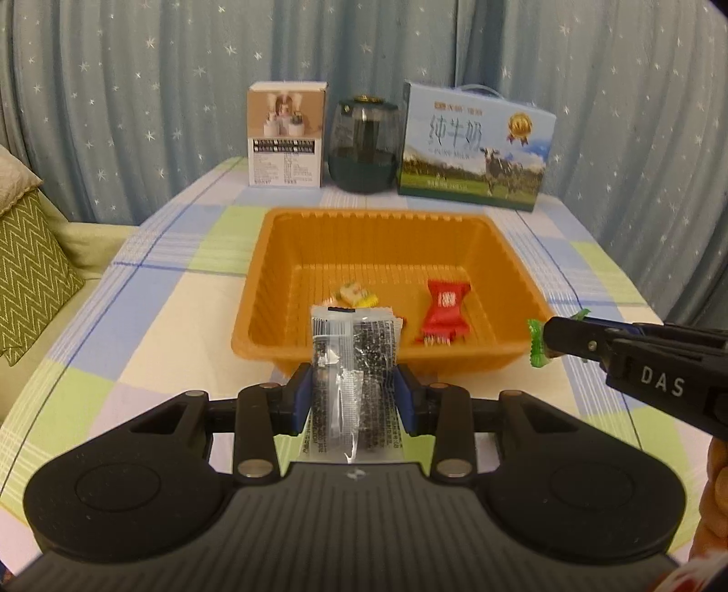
<question>Tell me the distance from the camera to the worktop at (150,291). (in inches)</question>
<answer>13.8 inches</answer>
<question>Can you estimate how far the surface at (166,38) is from the orange tray at (509,254)? (in inches)</question>
<answer>34.8 inches</answer>
<question>Depth comparison between the surface at (564,330) and the white carton at (286,136): which is farther?</question>
<answer>the white carton at (286,136)</answer>
<question>is the milk box at (476,148) further away than 40 inches from cam</question>
<answer>no</answer>
<question>How far off is the surface at (166,512) from whoever took this picture? (in inches)</question>
<answer>1.7 inches</answer>
